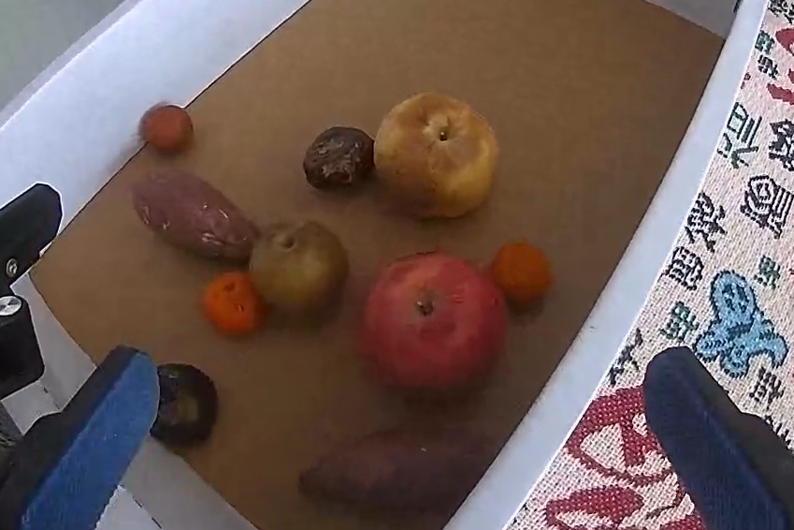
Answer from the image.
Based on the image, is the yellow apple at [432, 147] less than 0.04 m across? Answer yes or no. No
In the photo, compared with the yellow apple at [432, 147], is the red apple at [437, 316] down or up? down
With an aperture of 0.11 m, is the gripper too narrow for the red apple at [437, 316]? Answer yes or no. No
